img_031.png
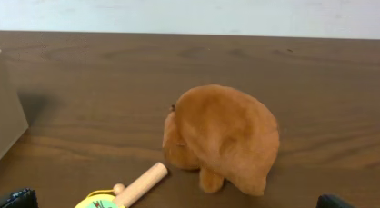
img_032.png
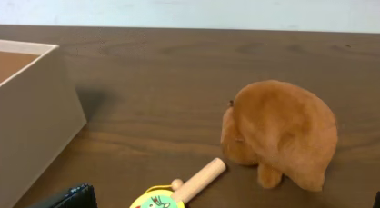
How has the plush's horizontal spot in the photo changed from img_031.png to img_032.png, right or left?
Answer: Right
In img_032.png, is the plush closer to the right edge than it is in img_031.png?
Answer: Yes
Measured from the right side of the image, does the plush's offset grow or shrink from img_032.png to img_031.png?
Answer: Grow
